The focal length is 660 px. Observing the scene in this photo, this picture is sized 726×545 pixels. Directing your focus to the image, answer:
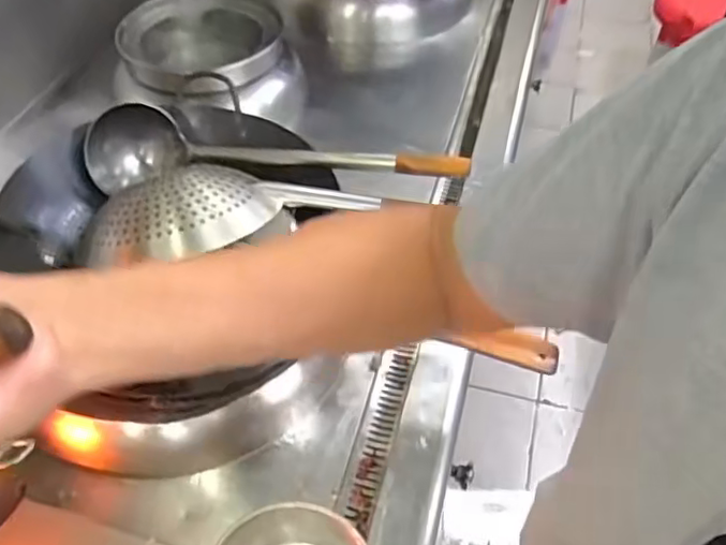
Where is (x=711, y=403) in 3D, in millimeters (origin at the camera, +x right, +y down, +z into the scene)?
(126, 48, 239)

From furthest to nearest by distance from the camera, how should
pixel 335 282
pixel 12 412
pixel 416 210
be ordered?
pixel 416 210
pixel 335 282
pixel 12 412

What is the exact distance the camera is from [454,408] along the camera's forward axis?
2.802ft

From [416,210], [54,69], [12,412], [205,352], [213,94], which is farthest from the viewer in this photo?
[54,69]

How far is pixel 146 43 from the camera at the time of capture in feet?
3.917

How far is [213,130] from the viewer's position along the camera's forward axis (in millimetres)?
966

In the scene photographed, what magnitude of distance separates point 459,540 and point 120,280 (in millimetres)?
992

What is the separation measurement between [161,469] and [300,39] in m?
0.992

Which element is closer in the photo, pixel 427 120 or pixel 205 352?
pixel 205 352

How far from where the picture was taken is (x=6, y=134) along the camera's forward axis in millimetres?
1153

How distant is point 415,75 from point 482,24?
25.8 cm

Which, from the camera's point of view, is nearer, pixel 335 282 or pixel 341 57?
pixel 335 282

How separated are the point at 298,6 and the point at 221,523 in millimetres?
1096

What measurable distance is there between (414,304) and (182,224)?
1.352 feet

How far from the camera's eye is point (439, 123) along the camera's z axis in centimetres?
130.3

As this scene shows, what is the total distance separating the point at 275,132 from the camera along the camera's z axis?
98.0 centimetres

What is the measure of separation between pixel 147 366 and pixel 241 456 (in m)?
0.567

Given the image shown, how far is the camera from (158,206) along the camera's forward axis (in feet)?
2.469

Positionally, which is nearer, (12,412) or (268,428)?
(12,412)

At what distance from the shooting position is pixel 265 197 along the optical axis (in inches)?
32.52

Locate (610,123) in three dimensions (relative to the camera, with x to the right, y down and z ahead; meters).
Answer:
(0.110, -0.066, 0.298)

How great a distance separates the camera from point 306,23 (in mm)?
1445

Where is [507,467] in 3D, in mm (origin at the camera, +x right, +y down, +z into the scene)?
(345, 466, 1564)
